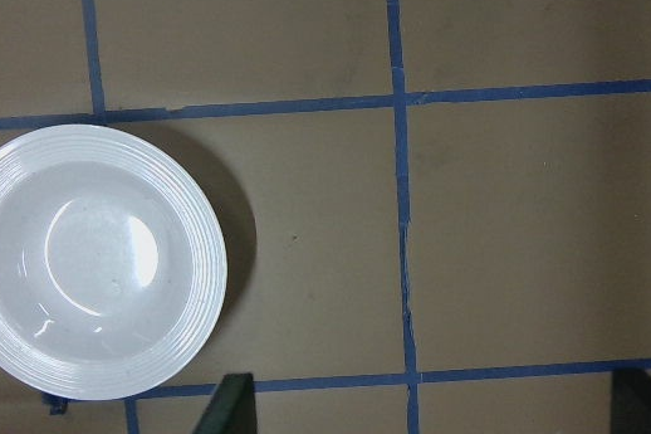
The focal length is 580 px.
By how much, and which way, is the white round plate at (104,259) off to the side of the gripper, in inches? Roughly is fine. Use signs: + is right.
-10
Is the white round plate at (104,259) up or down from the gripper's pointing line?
down
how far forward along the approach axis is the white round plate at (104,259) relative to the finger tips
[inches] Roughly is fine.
13
